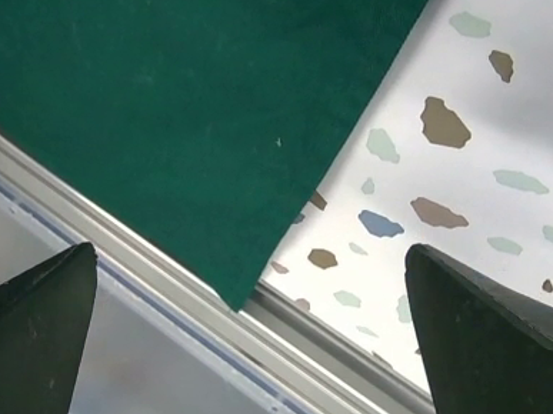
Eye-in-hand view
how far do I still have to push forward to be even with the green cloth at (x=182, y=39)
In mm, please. 103
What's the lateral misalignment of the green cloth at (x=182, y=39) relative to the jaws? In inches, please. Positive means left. 1.1
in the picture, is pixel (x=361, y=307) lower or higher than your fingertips lower
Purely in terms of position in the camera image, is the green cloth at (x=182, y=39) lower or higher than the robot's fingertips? higher
